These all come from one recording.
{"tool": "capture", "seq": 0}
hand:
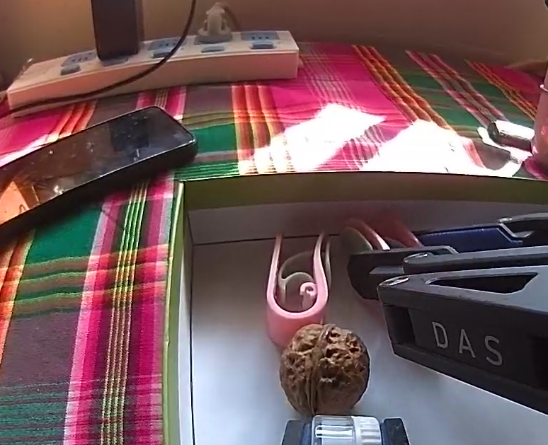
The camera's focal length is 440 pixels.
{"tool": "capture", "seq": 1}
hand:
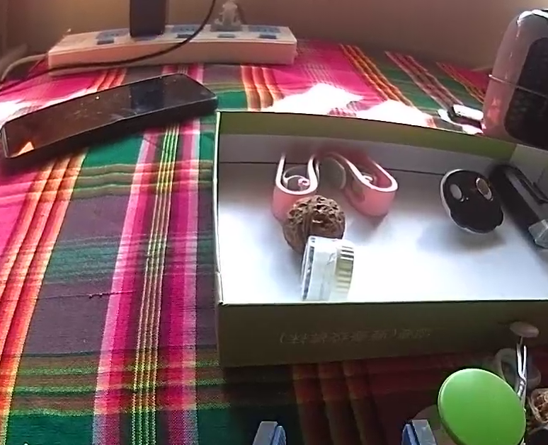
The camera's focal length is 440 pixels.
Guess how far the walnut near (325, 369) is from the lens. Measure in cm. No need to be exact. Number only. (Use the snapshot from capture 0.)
12
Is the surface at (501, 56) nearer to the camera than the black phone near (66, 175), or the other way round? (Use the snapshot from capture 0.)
black phone near (66, 175)
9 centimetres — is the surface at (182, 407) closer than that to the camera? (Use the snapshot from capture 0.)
No
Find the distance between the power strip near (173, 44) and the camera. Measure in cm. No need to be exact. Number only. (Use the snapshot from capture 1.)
40
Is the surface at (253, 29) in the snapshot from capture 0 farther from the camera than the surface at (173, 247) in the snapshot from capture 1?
Yes
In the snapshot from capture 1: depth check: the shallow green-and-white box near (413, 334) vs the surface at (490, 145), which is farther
surface at (490, 145)
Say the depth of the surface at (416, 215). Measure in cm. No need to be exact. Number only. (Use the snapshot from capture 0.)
19
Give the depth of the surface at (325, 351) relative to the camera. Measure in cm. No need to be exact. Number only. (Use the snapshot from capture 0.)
12
